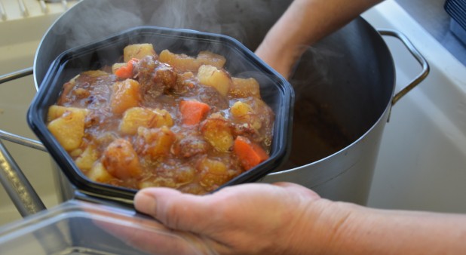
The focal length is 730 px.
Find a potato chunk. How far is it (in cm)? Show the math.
Position in the image: (191, 60)
Edges: (158, 59), (225, 61)
Apparent size = sqrt((225 - 158)^2 + (61 - 59)^2) = 67 px
True size: about 5.4 cm
Depth = focal length * true size / apparent size = 730 * 5.4 / 67 = 58.8 cm
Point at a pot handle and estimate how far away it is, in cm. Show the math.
Position in the image: (415, 55)
Edges: (400, 32), (413, 87)
Apparent size = sqrt((413 - 400)^2 + (87 - 32)^2) = 57 px
True size: about 5.4 cm
Depth = focal length * true size / apparent size = 730 * 5.4 / 57 = 69.2 cm
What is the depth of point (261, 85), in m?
0.570
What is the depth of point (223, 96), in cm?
56.2
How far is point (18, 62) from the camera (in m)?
0.797
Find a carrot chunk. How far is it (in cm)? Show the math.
Position in the image: (249, 152)
Edges: (234, 140), (260, 162)
Apparent size = sqrt((260 - 234)^2 + (162 - 140)^2) = 34 px
True size: about 2.4 cm
Depth = focal length * true size / apparent size = 730 * 2.4 / 34 = 51.5 cm
